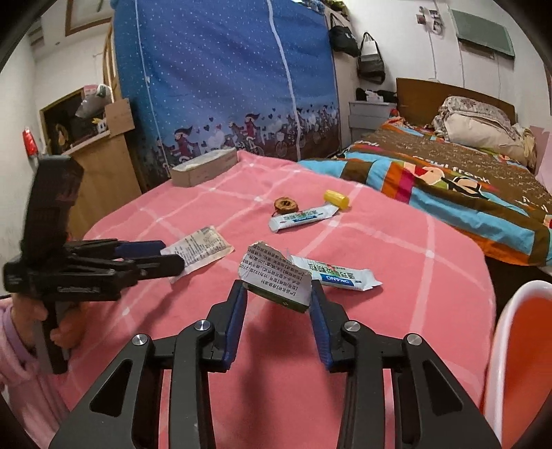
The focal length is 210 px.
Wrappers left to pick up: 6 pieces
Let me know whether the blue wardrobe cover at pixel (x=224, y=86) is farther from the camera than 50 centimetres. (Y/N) Y
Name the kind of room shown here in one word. Bedroom
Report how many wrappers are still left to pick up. There are 6 pieces left to pick up.
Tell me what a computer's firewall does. Filters network traffic to block unwanted connections
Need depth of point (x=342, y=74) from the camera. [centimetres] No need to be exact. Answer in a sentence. In camera coordinates, point (x=342, y=74) has a depth of 152 centimetres.
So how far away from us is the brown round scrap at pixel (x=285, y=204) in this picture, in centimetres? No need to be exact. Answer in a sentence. Looking through the camera, the brown round scrap at pixel (x=285, y=204) is about 24 centimetres away.
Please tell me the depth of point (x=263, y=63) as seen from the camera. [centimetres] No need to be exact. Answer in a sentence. The camera sees point (x=263, y=63) at a depth of 84 centimetres.
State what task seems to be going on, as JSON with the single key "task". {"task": "picking up wrappers and small scraps"}
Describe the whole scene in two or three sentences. Black gripper fingers hold a pale wrapper over a pink surface where other wrappers and small scraps are lying. Another black gripper, held by a person's hand, reaches in from the left. Behind are a tall blue patterned cover and a bed with a colorful striped spread.
